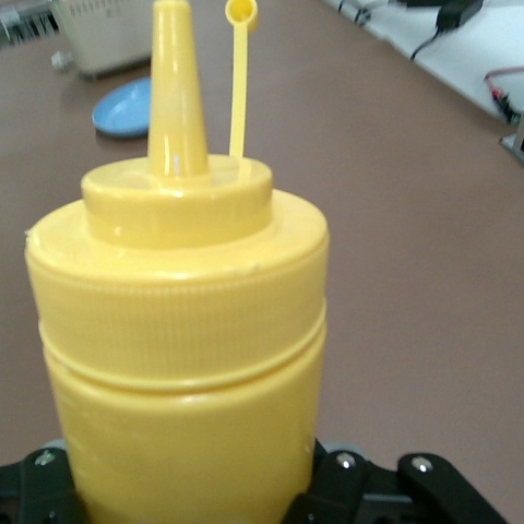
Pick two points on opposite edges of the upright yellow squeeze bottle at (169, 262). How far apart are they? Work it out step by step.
Physical span ≈ 6.1 cm
Edge pixels: (26, 262), (326, 262)
Apparent span = 326 − 26 = 300 px
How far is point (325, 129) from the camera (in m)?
0.650
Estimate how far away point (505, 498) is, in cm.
28.9
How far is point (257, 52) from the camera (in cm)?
91.2
